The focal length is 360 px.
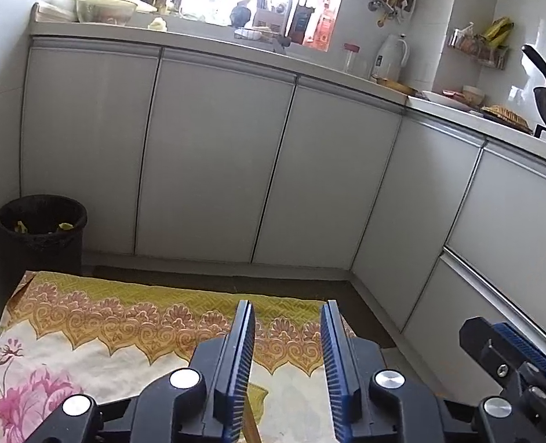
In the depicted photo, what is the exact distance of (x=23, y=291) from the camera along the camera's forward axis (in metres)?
0.504

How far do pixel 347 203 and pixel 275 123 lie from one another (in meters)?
0.396

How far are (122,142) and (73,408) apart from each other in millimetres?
1000

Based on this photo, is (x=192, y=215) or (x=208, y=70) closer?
(x=208, y=70)

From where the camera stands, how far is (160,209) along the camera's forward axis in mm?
1068

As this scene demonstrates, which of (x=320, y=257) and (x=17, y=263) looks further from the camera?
(x=320, y=257)

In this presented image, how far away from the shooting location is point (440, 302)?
0.909m

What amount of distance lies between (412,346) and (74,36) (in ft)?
4.460

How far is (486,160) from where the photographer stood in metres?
0.796

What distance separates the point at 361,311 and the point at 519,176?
0.772m

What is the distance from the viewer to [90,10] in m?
0.903

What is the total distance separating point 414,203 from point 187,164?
706 millimetres

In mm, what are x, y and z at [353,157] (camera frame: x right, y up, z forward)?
(269, 216, 1162)

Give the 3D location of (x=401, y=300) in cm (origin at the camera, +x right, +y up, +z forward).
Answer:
(40.9, -25.2, 107.4)

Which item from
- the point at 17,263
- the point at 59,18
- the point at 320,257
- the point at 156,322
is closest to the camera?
the point at 156,322

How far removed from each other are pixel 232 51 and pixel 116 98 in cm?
34.7

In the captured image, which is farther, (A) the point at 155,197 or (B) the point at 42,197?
(A) the point at 155,197

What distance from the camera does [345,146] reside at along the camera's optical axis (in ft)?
3.731

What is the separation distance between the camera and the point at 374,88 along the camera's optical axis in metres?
1.063

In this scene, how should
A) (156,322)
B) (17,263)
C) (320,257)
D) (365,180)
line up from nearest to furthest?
(156,322), (17,263), (365,180), (320,257)

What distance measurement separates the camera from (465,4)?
122.2 cm

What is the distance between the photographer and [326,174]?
116.6 cm

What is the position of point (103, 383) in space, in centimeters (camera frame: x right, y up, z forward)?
(-22.9, -21.5, 40.4)
